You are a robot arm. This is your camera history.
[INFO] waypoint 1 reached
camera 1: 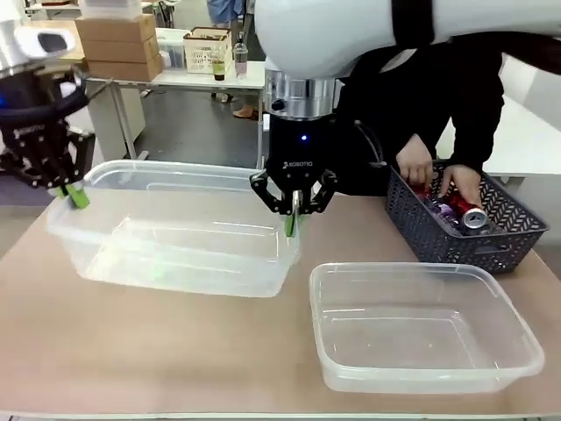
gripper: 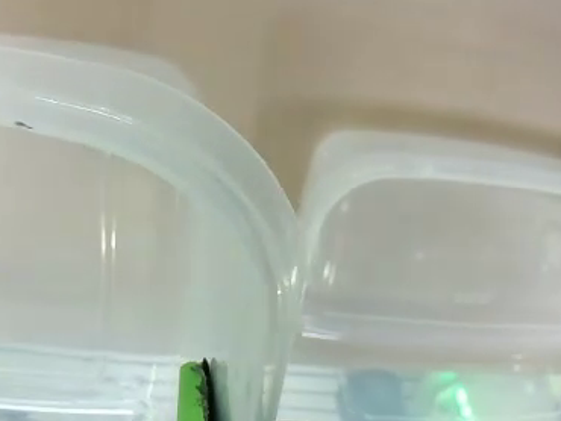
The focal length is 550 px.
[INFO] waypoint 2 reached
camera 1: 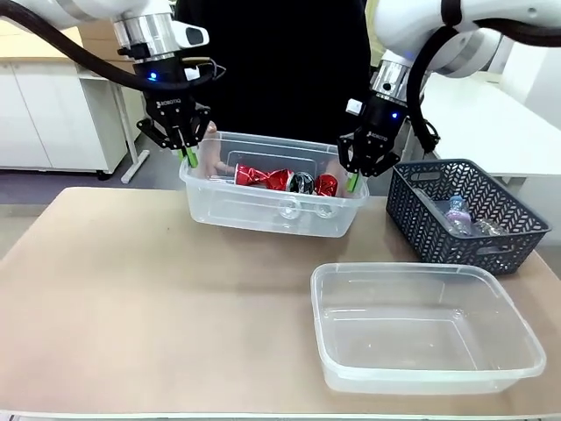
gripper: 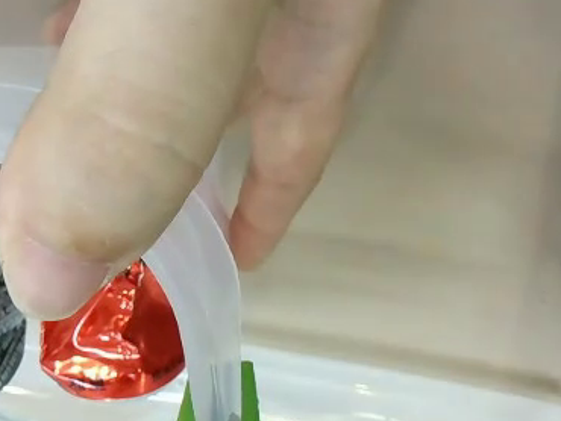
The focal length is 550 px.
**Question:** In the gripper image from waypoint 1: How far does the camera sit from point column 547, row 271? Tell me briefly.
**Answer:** 15.7 inches.

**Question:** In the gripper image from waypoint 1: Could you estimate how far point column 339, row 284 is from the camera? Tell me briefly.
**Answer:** 15.1 inches or so.

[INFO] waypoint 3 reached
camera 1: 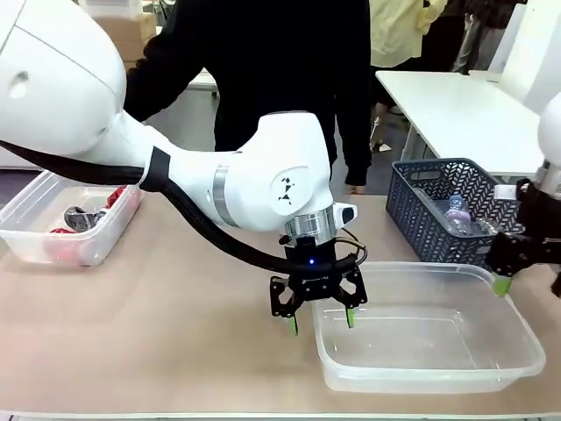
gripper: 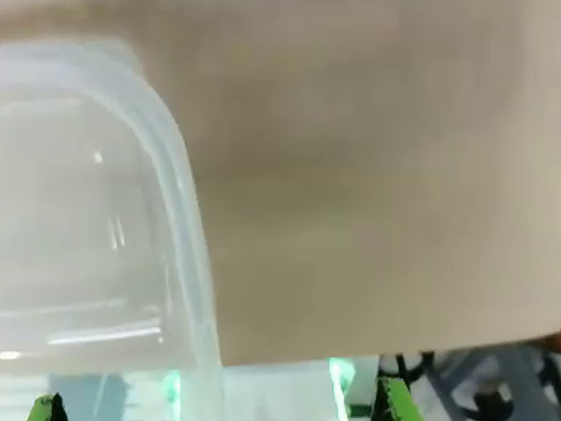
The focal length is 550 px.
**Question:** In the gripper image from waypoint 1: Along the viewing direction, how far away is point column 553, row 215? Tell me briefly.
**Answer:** Looks like 14.8 inches.

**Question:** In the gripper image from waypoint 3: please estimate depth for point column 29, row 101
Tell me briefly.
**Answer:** The camera is 8.5 inches from point column 29, row 101.

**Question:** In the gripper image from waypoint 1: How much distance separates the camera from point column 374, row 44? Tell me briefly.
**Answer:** That's 12.2 inches.

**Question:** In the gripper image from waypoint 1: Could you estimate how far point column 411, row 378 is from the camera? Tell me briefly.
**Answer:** Close to 17.1 inches.

